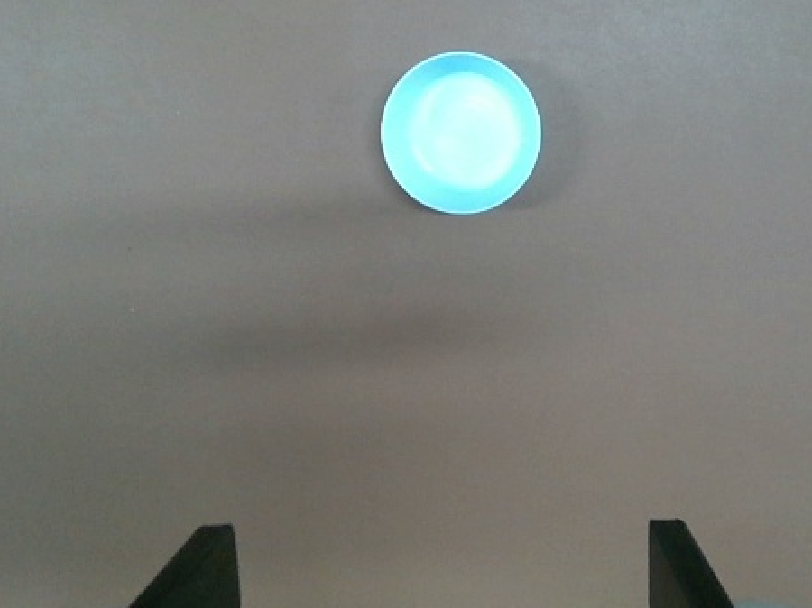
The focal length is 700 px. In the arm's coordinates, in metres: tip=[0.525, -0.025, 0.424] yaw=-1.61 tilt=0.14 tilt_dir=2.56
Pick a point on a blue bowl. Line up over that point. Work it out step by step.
Blue bowl: pixel (459, 121)
Spot straight below the gripper: (508, 231)
Error right in the image ≈ -0.040 m
Error up in the image ≈ 0.090 m
Image right, in the arm's axes = (cos(yaw), sin(yaw)) = (cos(-1.61), sin(-1.61)) = (-0.039, -0.999)
Image up, in the arm's axes = (-sin(yaw), cos(yaw)) = (0.999, -0.039)
Move = error right * image right + error up * image up = -0.040 * (-0.039, -0.999) + 0.090 * (0.999, -0.039) = (0.091, 0.036) m
Goal = tip + move = (0.525, -0.025) + (0.091, 0.036) = (0.616, 0.011) m
Distance to move = sqrt(0.091^2 + 0.036^2) = 0.098 m
Lined up to begin with (within 0.02 m)? 0.098 >= 0.02, so no
